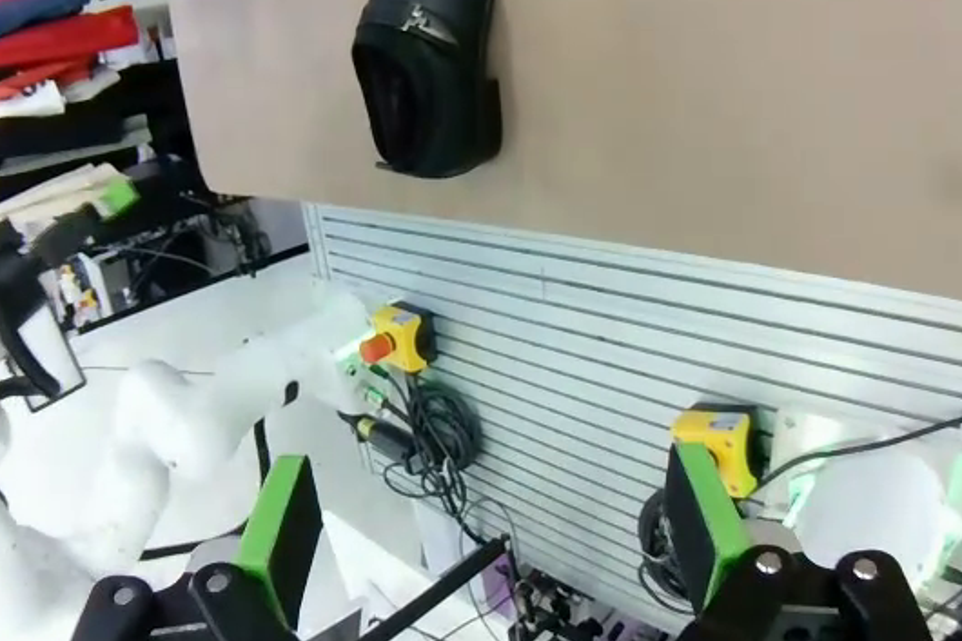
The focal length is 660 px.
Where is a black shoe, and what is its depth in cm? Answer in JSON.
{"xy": [422, 35], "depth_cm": 46.7}
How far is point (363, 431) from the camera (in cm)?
115.6
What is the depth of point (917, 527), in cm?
47.1
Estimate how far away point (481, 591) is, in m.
0.925
